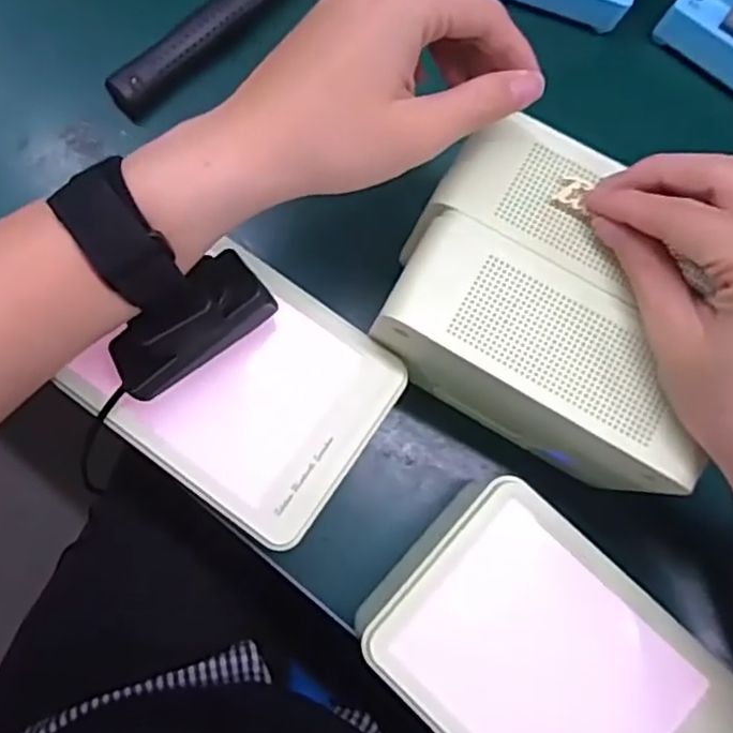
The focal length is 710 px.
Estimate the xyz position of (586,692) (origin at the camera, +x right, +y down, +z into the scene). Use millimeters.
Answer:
(90, 137, 326)

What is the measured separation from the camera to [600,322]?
293mm

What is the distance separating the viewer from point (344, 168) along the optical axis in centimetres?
25.4

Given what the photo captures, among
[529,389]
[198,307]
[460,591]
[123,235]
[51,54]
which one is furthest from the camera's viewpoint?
[51,54]

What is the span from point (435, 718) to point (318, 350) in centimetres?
16.2

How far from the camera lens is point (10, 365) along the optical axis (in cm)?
27.4

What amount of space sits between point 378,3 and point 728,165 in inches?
5.36

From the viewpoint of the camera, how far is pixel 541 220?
298 mm

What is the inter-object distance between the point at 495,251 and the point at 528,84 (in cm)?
6.5

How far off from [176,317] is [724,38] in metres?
0.349

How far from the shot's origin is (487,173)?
0.301m

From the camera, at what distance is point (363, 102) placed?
0.240 meters

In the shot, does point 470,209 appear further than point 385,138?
Yes

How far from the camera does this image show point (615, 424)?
29.1cm

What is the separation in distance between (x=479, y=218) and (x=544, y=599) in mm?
169

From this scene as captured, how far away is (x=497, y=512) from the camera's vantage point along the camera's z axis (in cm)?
32.6

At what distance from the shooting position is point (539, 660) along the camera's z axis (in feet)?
1.075

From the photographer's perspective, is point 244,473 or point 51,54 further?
point 51,54

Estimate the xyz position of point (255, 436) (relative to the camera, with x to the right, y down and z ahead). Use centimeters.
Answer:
(-5.2, 3.1, 32.3)

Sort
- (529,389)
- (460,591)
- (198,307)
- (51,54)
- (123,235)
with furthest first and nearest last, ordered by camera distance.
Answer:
1. (51,54)
2. (460,591)
3. (529,389)
4. (198,307)
5. (123,235)

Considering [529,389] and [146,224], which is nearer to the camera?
[146,224]

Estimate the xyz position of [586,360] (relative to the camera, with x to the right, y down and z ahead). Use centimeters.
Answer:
(8.4, -0.4, 29.3)

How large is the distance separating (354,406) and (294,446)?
33mm
